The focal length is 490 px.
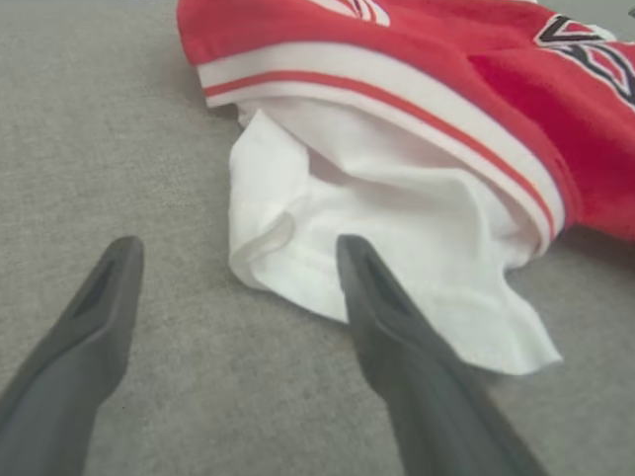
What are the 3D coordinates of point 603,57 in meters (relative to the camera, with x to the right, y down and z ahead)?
(0.108, -0.068, 0.192)

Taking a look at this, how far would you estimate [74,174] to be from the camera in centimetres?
15.2

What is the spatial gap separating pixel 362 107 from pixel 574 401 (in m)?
0.10

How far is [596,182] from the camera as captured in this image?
0.17m

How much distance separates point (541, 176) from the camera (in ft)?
0.51

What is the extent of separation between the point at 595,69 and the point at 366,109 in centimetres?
9.9

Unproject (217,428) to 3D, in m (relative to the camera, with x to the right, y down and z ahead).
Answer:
(-0.024, 0.044, 0.117)

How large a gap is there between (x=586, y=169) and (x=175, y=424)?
148mm

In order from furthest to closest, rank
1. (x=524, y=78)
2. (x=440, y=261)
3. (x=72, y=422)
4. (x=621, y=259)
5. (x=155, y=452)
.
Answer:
(x=621, y=259)
(x=524, y=78)
(x=440, y=261)
(x=155, y=452)
(x=72, y=422)

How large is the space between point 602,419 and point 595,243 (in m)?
0.07

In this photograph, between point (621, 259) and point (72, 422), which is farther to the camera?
point (621, 259)

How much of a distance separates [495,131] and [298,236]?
0.07m

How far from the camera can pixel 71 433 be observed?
0.07m

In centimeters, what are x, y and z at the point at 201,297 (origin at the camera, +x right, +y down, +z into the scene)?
(-3.2, 1.7, 13.7)

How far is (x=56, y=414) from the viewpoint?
6.6cm

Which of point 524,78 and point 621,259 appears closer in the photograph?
point 524,78

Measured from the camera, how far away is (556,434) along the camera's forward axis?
5.69 inches

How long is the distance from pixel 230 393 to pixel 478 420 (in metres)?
0.07

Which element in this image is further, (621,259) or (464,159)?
(621,259)

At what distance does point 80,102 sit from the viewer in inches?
7.01

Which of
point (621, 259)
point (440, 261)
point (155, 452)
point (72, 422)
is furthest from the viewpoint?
point (621, 259)

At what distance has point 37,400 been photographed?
0.07 m

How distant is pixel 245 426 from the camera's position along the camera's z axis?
0.12 metres
